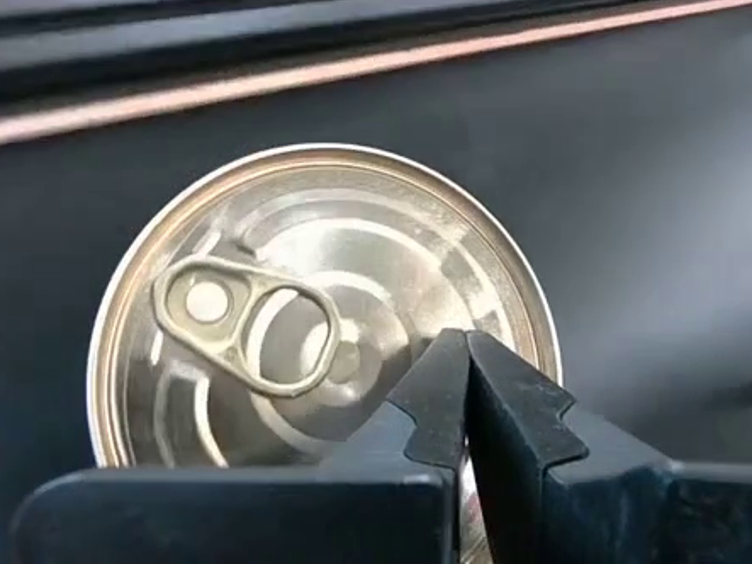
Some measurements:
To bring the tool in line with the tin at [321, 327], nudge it left.
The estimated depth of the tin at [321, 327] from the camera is 11.4 cm.
